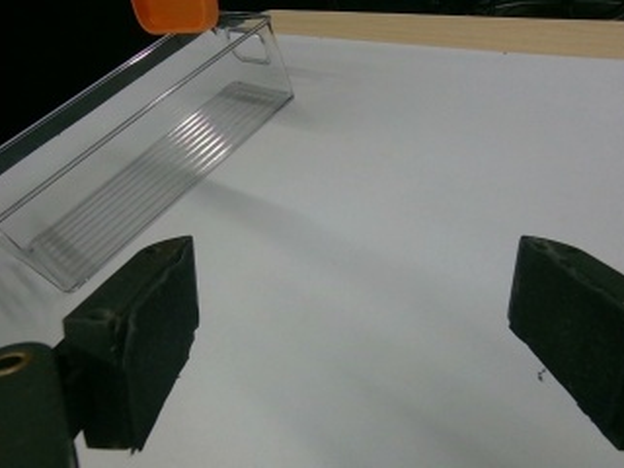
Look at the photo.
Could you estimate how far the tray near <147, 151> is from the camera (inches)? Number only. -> 15.4
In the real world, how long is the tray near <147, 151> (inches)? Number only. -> 9.9
